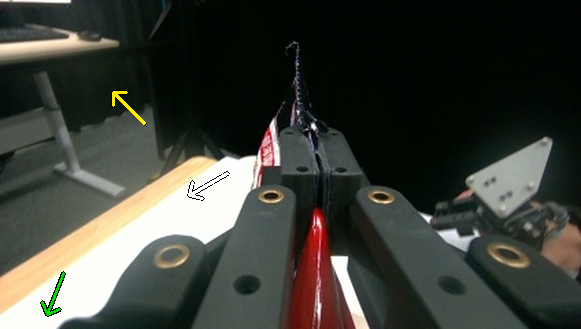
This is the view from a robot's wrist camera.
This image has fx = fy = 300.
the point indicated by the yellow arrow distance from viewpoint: 224 centimetres.
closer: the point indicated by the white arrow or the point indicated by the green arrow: The point indicated by the green arrow.
